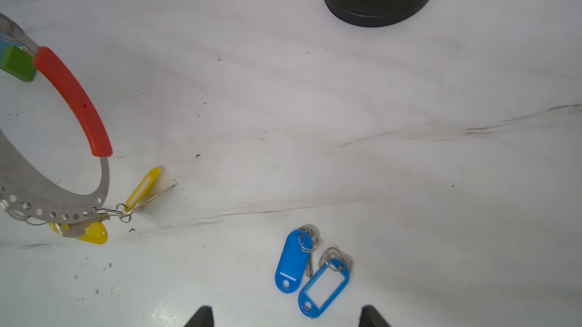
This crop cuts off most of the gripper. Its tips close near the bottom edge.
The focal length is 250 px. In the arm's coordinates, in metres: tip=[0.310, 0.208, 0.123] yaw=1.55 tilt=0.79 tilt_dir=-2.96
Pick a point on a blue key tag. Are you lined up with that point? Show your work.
Blue key tag: at (326, 285)
Spot straight below the gripper: (308, 287)
Offset right in the image ≈ 0.014 m
Offset up in the image ≈ 0.001 m
Image right, in the arm's axes = (cos(yaw), sin(yaw)) = (cos(1.55), sin(1.55)) = (0.021, 1.000)
Image up, in the arm's axes = (-sin(yaw), cos(yaw)) = (-1.000, 0.021)
Move = offset right × image right + offset up × image up = 0.014 × (0.021, 1.000) + 0.001 × (-1.000, 0.021) = (-0.001, 0.014) m
Goal = tip + move = (0.310, 0.208) + (-0.001, 0.014) = (0.309, 0.222) m
Distance to move = √((-0.001)² + 0.014²) = 0.014 m
Lined up (within 0.02 m)? 0.014 < 0.02, so yes
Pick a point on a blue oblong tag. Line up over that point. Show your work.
Blue oblong tag: at (294, 256)
Spot straight below the gripper: (308, 287)
Offset right in the image ≈ -0.010 m
Offset up in the image ≈ 0.022 m
Image right, in the arm's axes = (cos(yaw), sin(yaw)) = (cos(1.55), sin(1.55)) = (0.021, 1.000)
Image up, in the arm's axes = (-sin(yaw), cos(yaw)) = (-1.000, 0.021)
Move = offset right × image right + offset up × image up = -0.010 × (0.021, 1.000) + 0.022 × (-1.000, 0.021) = (-0.022, -0.010) m
Goal = tip + move = (0.310, 0.208) + (-0.022, -0.010) = (0.288, 0.198) m
Distance to move = √((-0.022)² + (-0.010)²) = 0.024 m
Lined up already (within 0.02 m)? 0.024 ≥ 0.02, so no
